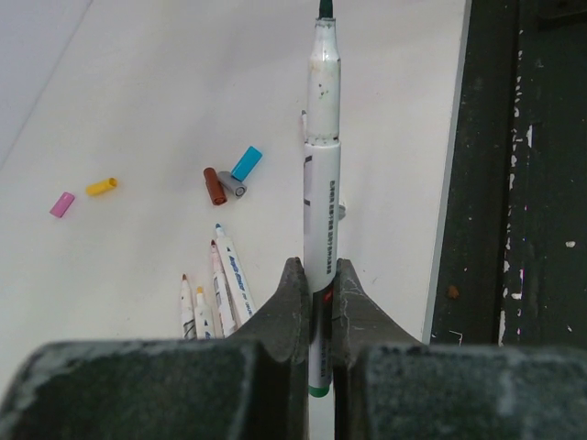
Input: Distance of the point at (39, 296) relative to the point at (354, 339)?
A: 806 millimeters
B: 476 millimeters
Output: B
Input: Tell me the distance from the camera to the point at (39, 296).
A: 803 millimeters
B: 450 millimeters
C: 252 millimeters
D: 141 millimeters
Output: B
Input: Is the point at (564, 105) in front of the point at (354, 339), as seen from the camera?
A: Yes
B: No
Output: B
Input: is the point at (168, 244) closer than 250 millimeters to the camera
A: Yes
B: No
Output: B
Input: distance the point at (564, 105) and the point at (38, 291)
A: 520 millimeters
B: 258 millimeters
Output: A
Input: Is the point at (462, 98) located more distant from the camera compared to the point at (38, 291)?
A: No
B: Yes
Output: A
